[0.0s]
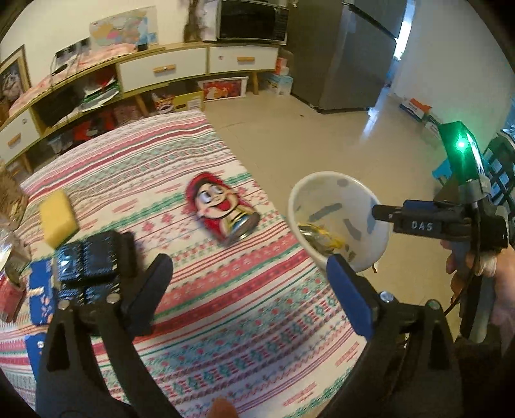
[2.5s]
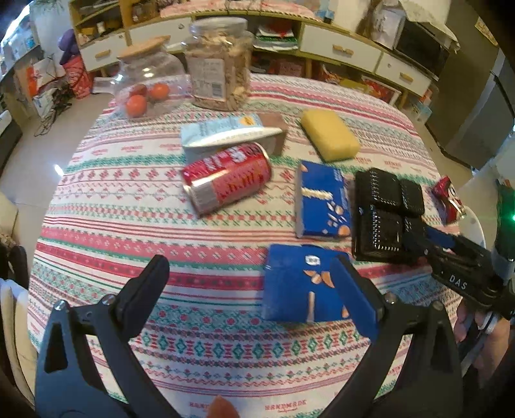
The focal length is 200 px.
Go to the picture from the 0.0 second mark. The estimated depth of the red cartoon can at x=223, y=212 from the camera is 196 millimeters.
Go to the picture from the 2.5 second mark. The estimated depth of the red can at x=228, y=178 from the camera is 177 millimeters.
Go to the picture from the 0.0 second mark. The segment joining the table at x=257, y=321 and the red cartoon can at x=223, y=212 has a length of 117 millimeters.
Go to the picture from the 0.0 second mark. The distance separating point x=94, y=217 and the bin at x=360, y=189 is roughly 448 millimeters.
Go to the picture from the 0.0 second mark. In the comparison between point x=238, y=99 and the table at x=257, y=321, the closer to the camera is the table at x=257, y=321.
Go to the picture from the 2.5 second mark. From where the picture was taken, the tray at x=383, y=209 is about 183 millimeters away.
